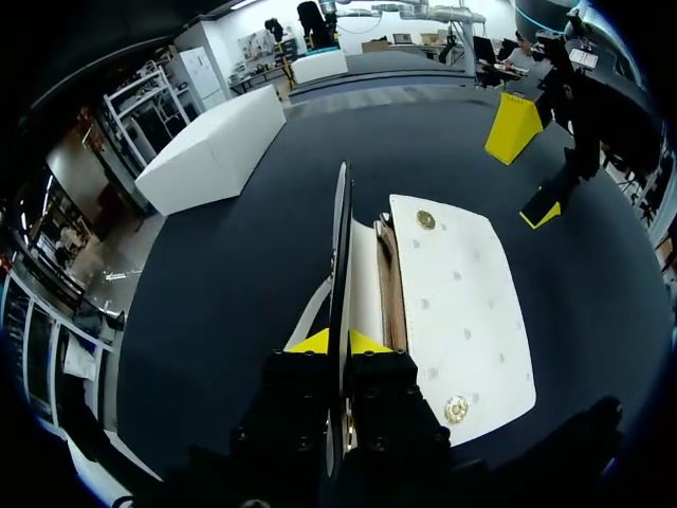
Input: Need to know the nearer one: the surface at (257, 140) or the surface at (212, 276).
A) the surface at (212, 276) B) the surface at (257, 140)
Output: A
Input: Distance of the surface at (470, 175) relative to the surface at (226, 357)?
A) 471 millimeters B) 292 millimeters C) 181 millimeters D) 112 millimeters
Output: A
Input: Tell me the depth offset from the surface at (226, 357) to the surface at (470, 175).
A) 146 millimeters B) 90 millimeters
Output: B
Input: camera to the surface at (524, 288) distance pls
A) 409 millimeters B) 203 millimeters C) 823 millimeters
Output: B
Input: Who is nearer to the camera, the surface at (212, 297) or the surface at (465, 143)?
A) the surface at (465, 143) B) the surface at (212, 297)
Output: B
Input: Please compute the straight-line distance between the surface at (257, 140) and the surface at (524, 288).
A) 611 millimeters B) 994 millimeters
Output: A
